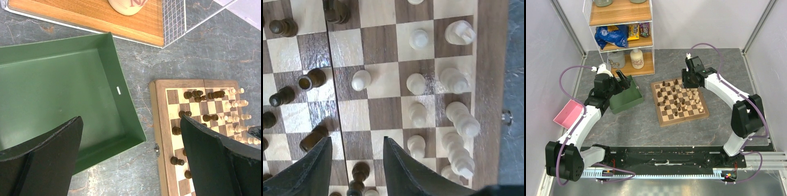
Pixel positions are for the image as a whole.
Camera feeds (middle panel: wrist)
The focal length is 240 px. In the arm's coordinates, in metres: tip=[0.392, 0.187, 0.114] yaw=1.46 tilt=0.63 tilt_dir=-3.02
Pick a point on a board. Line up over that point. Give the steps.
Board: pixel (490, 64)
Spot straight below the gripper: (371, 111)
Error right in the picture ≈ 0.097 m
Error up in the picture ≈ 0.043 m
Picture right, in the arm's axes = (cos(yaw), sin(yaw)) = (cos(1.46), sin(1.46)) = (0.111, 0.994)
Picture up, in the arm's axes = (-sin(yaw), cos(yaw)) = (-0.994, 0.111)
Move = error right × picture right + error up × picture up = 0.097 × (0.111, 0.994) + 0.043 × (-0.994, 0.111) = (-0.032, 0.101) m
New position = tip + move = (0.392, 0.187) + (-0.032, 0.101) = (0.360, 0.288) m
Distance to move = √((-0.032)² + 0.101²) = 0.106 m
Already lined up (within 0.02 m)? 0.106 ≥ 0.02, so no
